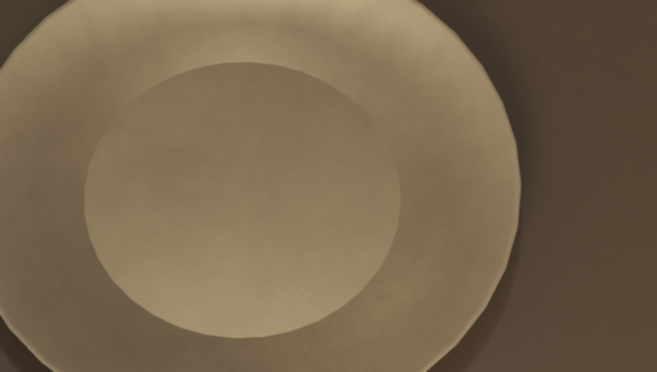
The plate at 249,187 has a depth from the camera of 38.1 inches.
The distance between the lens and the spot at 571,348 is 36.7 inches.
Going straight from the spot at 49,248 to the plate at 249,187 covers 3.9 inches.
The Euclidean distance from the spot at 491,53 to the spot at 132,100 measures 7.2 inches.
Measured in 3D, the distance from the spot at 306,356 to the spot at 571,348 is 4.9 inches.
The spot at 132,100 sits 38.9 inches from the camera.
